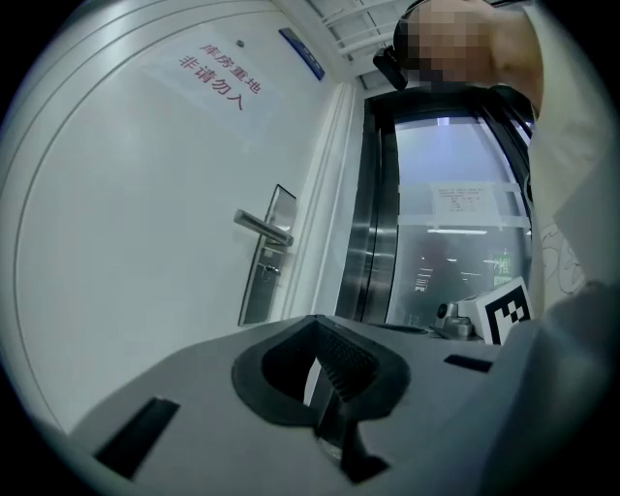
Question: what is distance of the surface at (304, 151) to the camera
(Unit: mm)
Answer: 400

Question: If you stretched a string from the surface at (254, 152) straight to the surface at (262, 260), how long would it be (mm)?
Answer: 238

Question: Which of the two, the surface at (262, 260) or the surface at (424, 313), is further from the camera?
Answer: surface at (424, 313)

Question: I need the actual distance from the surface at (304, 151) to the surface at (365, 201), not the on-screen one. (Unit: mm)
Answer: 366

